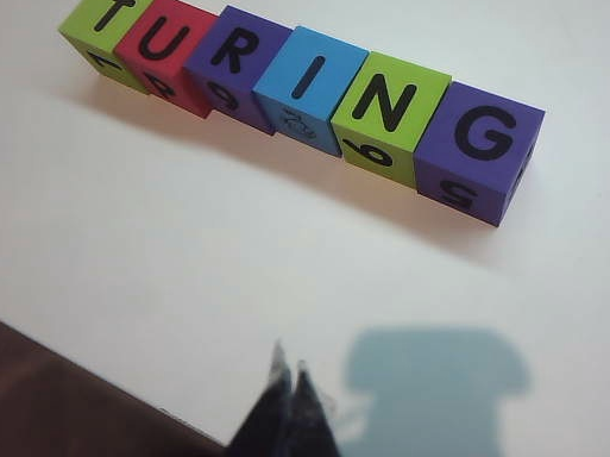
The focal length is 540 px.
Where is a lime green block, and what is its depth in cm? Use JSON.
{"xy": [378, 132], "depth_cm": 28.6}
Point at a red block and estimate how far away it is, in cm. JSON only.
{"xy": [164, 35], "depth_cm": 34.2}
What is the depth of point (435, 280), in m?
0.298
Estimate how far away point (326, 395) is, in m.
0.282
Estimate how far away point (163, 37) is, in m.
0.341
